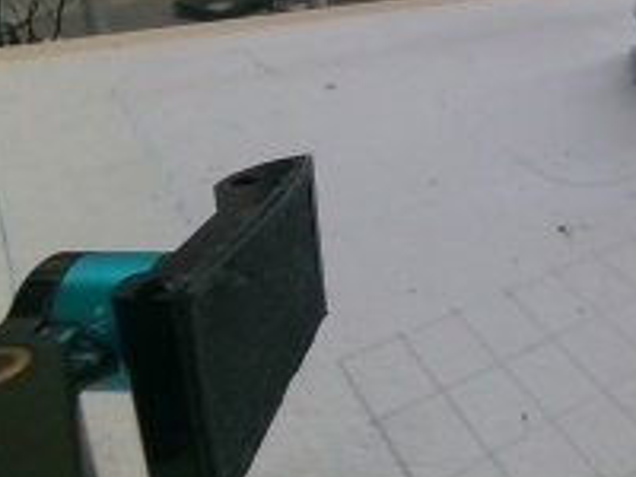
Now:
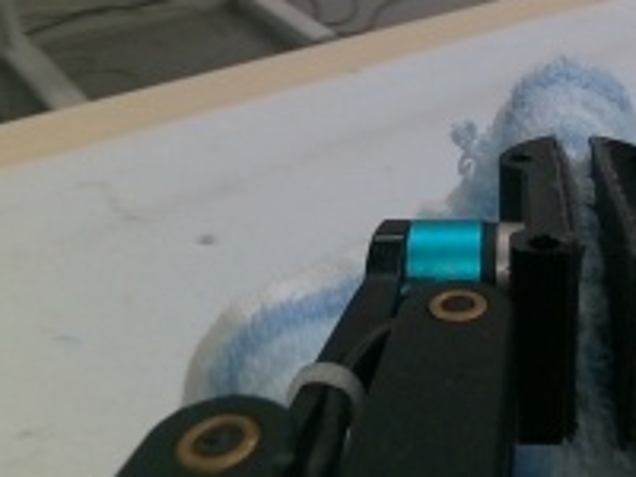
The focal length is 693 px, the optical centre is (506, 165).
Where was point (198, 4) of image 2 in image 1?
hidden
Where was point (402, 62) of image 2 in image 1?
[476, 3]
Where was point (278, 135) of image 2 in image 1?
[379, 36]
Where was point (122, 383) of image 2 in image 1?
[277, 151]
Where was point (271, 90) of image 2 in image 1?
[372, 12]
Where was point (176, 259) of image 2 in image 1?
[308, 94]
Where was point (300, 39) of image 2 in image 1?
hidden
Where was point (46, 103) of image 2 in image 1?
hidden
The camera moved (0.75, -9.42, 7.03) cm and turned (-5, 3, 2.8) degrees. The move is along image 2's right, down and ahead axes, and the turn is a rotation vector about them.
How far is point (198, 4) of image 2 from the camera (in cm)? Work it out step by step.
In image 1: hidden, so can't triangulate
Depth by eye ≈ 194.2 cm
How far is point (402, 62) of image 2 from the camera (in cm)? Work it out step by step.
In image 1: (476, 3)
Lens distortion: small
With the camera's turn undone = (476, 3) rotated by (5, -3, -2.8) degrees = (429, -60)
Disparity in y = -60 - 62 = -122 px
Pixels from centre = -60 - 165 = -225 px
Depth = (focal length · move down - pixels from centre · move ahead) / disparity = (693 · (-9.42) - (-225) · 7.03) / (-122) = (-6528.06 - (-1581.75)) / (-122) = -4946.31 / (-122) = 40.5 cm
